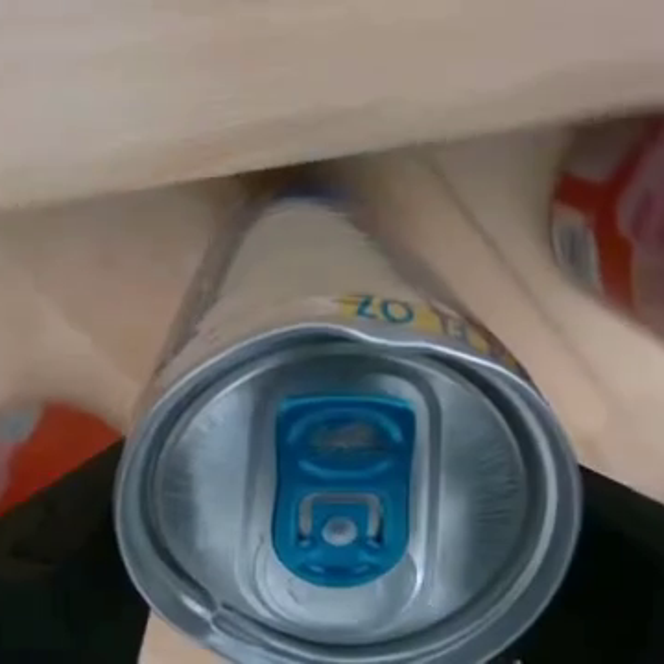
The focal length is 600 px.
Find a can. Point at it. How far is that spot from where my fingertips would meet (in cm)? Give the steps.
Where the fingertips would meet: at (322, 437), depth: about 10.9 cm
Can: at (349, 489), depth: about 6.8 cm
Forward = object depth - fingertip depth = 6.8 - 10.9 = -4.1 cm
Right of the fingertips: about -0.1 cm
Down from the fingertips: about -0.1 cm
Distance = sqrt(forward^2 + right^2 + down^2) = sqrt((-4.1)^2 + (-0.1)^2 + (-0.1)^2) = 4.1 cm
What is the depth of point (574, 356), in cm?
19.6
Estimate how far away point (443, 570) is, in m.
0.071
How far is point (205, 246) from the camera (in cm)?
18.5
